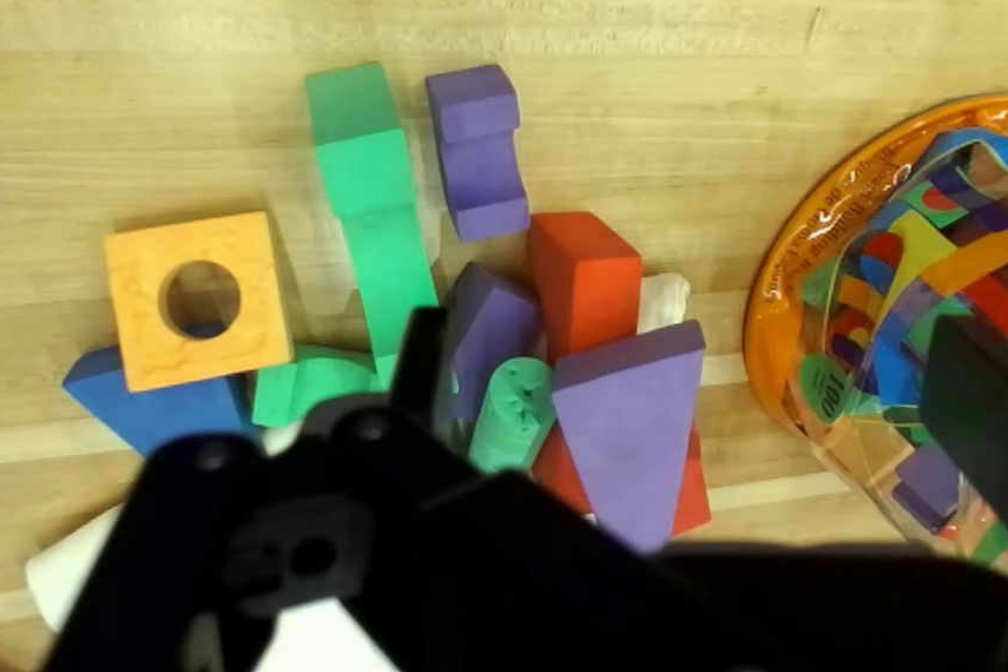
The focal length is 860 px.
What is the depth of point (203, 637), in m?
0.081
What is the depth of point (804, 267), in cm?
53.4
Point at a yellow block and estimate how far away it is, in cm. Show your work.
Pixel: (169, 357)
Opposite edges: (116, 315), (278, 284)
Size in pixels = sqrt((278 - 116)^2 + (315 - 284)^2) = 165 px
True size: about 7.4 cm
Distance = focal length * true size / size in pixels = 860 * 7.4 / 165 = 38.6 cm
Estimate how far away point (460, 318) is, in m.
0.472
